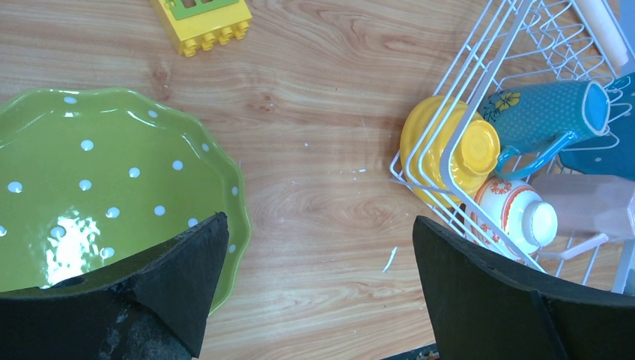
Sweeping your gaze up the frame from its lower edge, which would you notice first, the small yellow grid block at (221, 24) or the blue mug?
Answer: the blue mug
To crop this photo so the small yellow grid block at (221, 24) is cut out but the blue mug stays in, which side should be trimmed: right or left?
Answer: left
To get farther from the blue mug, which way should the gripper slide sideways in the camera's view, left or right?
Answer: left
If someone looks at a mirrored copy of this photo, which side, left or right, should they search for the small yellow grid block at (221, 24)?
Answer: right
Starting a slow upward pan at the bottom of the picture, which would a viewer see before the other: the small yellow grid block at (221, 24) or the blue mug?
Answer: the blue mug
